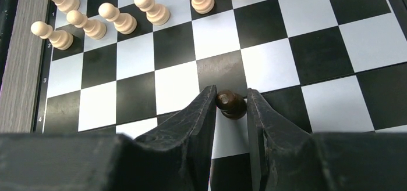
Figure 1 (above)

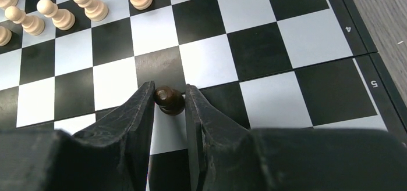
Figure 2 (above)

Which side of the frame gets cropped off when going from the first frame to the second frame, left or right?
left
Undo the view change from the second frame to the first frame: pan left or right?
right
